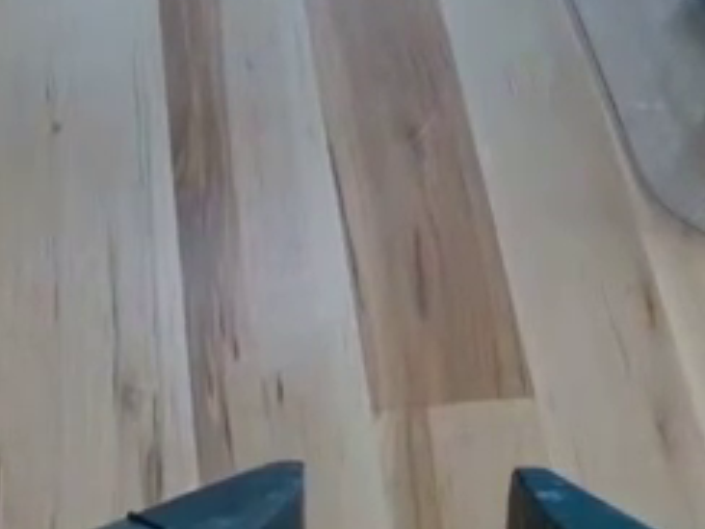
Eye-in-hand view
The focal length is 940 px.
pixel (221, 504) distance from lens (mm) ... 91
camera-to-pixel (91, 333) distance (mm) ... 234
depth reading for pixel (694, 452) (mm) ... 247
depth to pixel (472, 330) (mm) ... 253
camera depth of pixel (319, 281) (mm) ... 253
